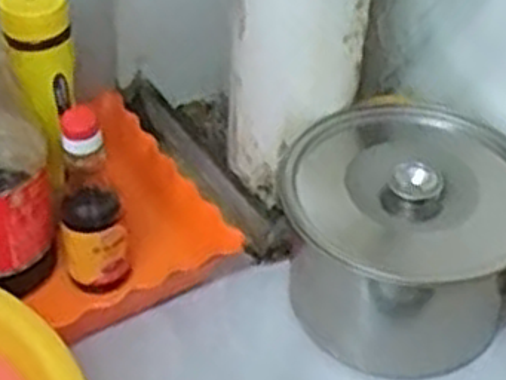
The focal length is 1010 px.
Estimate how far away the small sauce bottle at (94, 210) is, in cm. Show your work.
Opposite edges: (73, 105), (102, 293)
True size: about 14.9 cm
Size in pixels = sqrt((102 - 73)^2 + (293 - 105)^2) = 190 px
Distance from the camera = focal length * true size / size in pixels = 1010 * 14.9 / 190 = 79.2 cm
